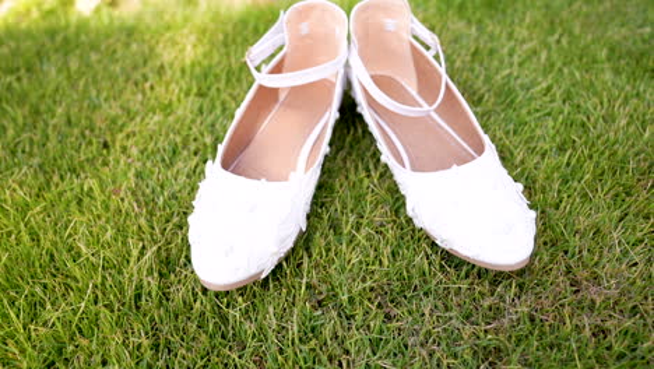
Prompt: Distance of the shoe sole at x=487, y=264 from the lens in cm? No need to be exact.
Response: Roughly 44 cm from the viewpoint.

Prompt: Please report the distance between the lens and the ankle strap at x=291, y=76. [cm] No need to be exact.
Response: Depth: 49 cm.

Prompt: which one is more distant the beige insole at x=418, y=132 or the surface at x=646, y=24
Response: Probably the surface at x=646, y=24.

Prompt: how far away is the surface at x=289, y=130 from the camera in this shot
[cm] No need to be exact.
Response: Depth: 54 cm.

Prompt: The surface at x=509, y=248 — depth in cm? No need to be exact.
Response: Roughly 43 cm.

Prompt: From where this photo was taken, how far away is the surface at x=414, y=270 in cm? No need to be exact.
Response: That's 46 cm.

